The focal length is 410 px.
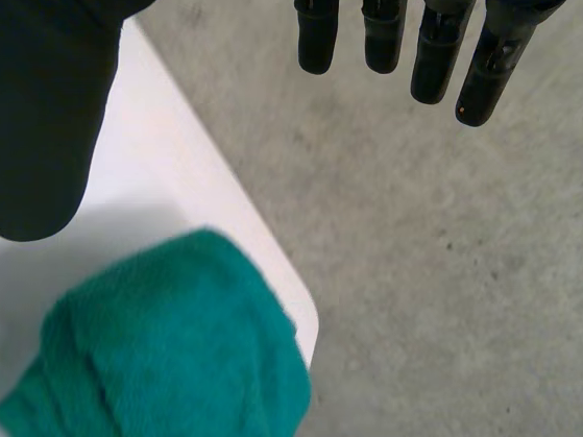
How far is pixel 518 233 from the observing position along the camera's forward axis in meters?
0.532

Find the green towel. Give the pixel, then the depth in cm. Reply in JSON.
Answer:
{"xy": [170, 367], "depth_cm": 20.3}

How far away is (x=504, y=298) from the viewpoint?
22.13 inches

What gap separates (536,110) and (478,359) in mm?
358

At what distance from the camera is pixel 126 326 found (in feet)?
0.639

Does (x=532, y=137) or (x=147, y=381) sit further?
(x=532, y=137)

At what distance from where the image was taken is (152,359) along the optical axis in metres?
0.194

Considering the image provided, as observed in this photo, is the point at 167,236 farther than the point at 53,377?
Yes

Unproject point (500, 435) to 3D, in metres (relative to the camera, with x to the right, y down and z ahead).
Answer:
(0.326, 0.339, 0.629)

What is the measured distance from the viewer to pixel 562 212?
0.514 metres

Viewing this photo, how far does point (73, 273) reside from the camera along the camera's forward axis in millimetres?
262

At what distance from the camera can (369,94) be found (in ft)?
1.696

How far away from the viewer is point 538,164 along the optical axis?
1.648 ft

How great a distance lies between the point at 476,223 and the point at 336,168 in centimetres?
20.0

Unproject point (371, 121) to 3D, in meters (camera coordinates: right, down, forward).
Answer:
(0.103, -0.125, 0.526)

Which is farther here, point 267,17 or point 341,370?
point 341,370

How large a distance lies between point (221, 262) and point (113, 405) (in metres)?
0.147

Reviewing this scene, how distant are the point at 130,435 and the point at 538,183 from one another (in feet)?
1.717
